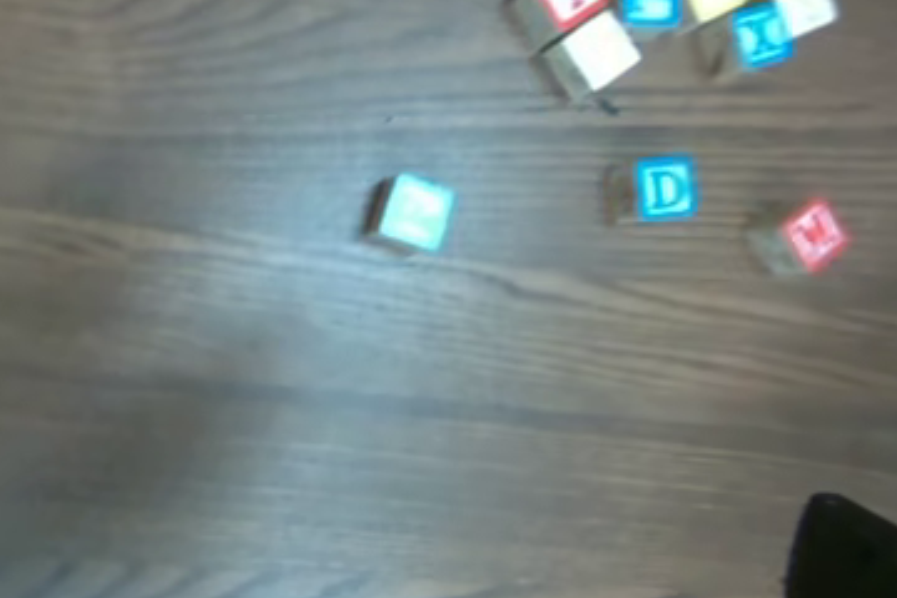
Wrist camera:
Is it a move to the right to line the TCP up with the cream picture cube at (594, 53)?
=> yep
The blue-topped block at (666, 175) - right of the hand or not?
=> yep
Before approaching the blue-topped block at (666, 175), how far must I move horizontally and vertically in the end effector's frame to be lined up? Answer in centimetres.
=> 16 centimeters right and 7 centimeters down
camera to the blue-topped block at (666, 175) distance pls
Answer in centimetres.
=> roughly 41 centimeters
